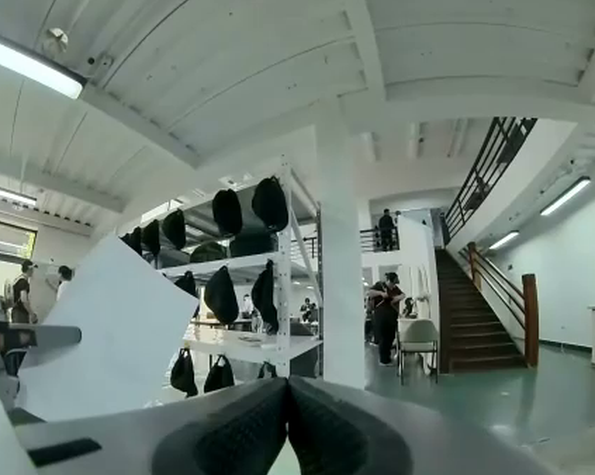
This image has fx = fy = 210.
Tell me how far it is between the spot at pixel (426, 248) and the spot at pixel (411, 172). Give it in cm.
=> 441.4 cm
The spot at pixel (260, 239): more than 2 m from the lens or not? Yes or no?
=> No
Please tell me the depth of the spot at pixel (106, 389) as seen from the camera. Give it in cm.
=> 18.0 cm
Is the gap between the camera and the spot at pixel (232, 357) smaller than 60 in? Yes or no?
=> Yes
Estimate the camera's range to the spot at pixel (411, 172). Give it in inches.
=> 242.8 in
